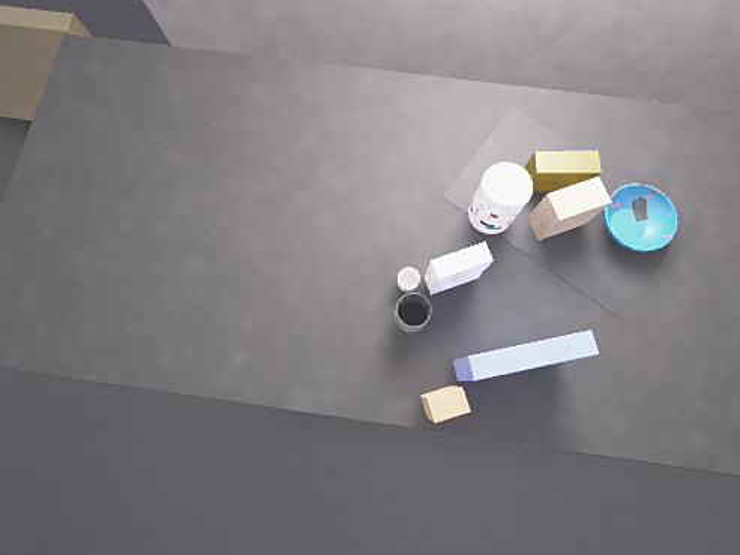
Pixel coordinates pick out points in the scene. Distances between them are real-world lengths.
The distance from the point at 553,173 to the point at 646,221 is 7.5 inches.
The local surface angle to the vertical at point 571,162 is 90°.
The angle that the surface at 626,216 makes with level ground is 1°.
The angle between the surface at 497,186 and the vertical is 90°.
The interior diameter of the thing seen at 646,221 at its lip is 4.3 inches.
